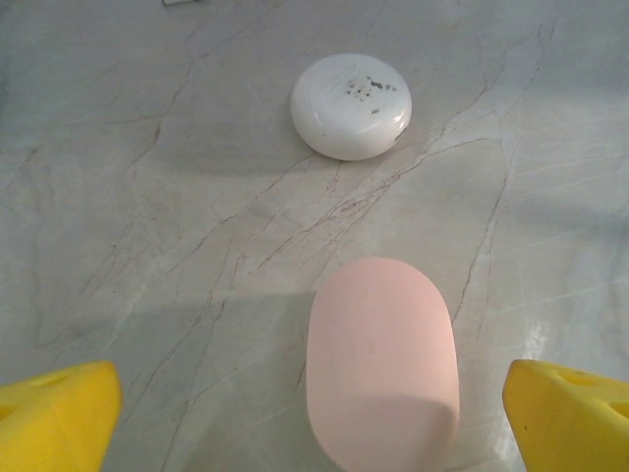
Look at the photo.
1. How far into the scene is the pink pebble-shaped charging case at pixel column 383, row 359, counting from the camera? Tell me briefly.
About 4.0 inches from the camera.
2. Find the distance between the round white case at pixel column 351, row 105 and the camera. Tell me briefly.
About 5.9 inches.
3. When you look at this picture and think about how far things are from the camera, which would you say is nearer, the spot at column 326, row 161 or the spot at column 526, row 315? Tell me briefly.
I'd say the spot at column 526, row 315.
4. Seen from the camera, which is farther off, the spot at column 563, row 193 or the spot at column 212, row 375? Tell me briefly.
The more distant is the spot at column 563, row 193.
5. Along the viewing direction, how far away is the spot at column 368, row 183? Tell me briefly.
The depth is 6.1 inches.
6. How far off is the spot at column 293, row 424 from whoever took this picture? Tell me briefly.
Around 4.7 inches.
